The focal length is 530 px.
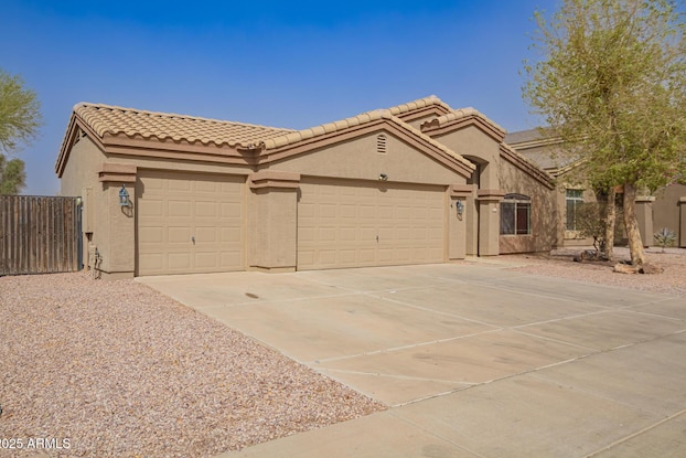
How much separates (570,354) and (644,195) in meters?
24.5

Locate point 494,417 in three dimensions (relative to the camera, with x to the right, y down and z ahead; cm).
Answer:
(132, 164, 460)

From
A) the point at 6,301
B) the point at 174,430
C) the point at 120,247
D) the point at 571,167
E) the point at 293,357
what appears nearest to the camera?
the point at 174,430

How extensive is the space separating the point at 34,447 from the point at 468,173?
15.8 meters

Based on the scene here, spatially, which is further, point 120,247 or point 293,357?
point 120,247

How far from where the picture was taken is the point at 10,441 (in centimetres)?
394

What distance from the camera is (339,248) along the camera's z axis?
14977 mm

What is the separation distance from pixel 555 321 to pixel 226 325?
528 centimetres

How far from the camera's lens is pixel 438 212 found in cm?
1728

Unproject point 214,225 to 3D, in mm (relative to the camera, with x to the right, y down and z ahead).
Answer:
(-3271, -85, 13483)

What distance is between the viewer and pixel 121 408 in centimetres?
455

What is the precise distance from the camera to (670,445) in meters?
4.16

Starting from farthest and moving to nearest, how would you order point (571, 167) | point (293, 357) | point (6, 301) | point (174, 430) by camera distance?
point (571, 167) → point (6, 301) → point (293, 357) → point (174, 430)

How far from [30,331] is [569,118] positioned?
16.1 metres

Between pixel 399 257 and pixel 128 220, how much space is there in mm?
7965

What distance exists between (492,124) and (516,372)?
51.8 ft

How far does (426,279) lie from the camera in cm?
1324

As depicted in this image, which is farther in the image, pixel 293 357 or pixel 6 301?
pixel 6 301

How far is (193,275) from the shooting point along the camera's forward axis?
42.7 feet

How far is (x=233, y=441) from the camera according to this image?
4.04 metres

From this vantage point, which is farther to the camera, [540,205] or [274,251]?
[540,205]

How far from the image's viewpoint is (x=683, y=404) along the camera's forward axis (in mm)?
5045

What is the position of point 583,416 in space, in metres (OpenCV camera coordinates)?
(2.13, 1.66, 4.67)
